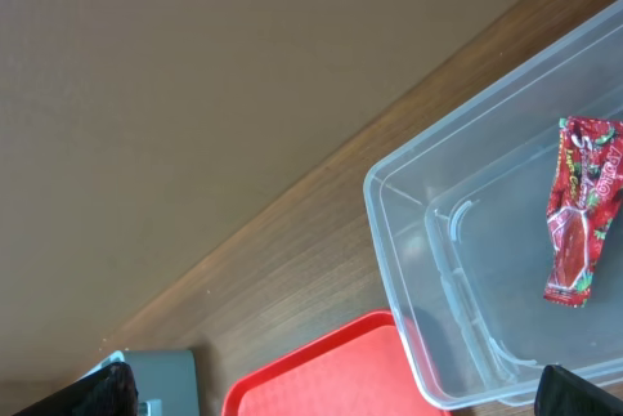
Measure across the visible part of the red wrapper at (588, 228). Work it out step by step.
True span ~ 13.3 cm
Opposite edges: (577, 305), (604, 120)
Span in pixels = sqrt((604 - 577)**2 + (305 - 120)**2) = 187 px
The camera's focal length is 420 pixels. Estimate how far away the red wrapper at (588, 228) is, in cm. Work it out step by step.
Depth = focal length * true span / span in pixels = 420 * 13.3 / 187 = 29.9 cm
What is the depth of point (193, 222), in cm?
57.0
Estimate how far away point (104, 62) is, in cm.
34.5
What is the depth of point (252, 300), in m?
0.55
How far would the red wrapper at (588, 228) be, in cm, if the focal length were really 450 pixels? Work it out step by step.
Depth = focal length * true span / span in pixels = 450 * 13.3 / 187 = 32.0 cm
